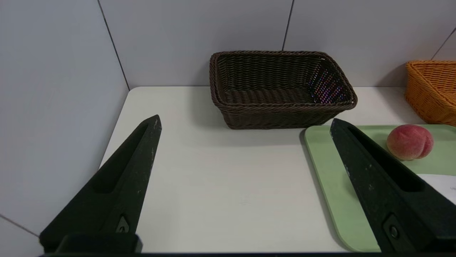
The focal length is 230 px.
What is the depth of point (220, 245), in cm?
36.0
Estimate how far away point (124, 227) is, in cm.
7.7
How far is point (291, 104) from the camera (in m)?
0.436
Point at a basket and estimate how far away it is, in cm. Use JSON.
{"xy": [282, 89], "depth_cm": 61.2}
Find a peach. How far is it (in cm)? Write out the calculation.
Position in the image: (410, 140)
Endpoints: (410, 124), (410, 160)
Apparent span = 160 - 124 = 36 px
Real span ~ 7.1 cm
Depth = focal length * real span / apparent span = 230 * 7.1 / 36 = 45.4 cm
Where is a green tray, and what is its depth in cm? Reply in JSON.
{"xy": [353, 230], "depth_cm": 37.7}
